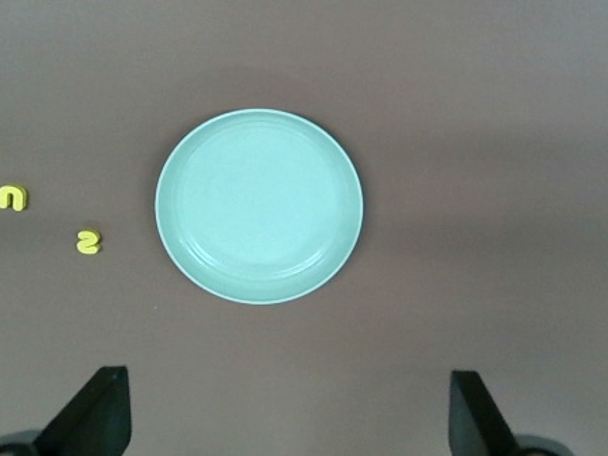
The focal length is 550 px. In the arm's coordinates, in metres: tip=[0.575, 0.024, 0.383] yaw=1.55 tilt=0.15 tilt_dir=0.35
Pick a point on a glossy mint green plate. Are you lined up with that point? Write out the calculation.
Glossy mint green plate: at (260, 194)
Going straight down, the gripper lands at: (293, 145)
Gap right in the picture ≈ -0.034 m
Gap up in the picture ≈ -0.050 m
Picture right, in the arm's axes = (cos(yaw), sin(yaw)) = (cos(1.55), sin(1.55)) = (0.021, 1.000)
Picture up, in the arm's axes = (-sin(yaw), cos(yaw)) = (-1.000, 0.021)
Move = gap right × picture right + gap up × picture up = -0.034 × (0.021, 1.000) + (-0.050) × (-1.000, 0.021) = (0.049, -0.035) m
Target = tip + move = (0.575, 0.024) + (0.049, -0.035) = (0.624, -0.011) m
Distance to move = √(0.049² + (-0.035)²) = 0.060 m
Lined up (within 0.02 m)? 0.060 ≥ 0.02, so no
